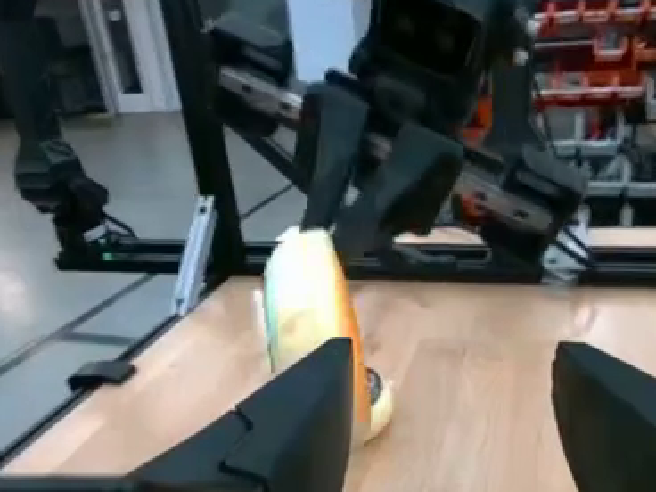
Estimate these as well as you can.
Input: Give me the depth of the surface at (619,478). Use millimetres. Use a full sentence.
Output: The range from the camera to the surface at (619,478) is 75 mm.
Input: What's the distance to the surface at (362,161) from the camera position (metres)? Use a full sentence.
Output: The camera is separated from the surface at (362,161) by 0.274 m.
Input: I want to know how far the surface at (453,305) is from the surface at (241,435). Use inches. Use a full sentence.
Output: A straight line from the surface at (453,305) to the surface at (241,435) would be 22.2 in long.
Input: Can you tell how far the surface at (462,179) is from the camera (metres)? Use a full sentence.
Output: From the lens, the surface at (462,179) is about 0.268 m away.
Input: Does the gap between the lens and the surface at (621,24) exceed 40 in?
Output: Yes
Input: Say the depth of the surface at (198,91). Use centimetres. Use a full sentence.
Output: The range from the camera to the surface at (198,91) is 68.9 cm.
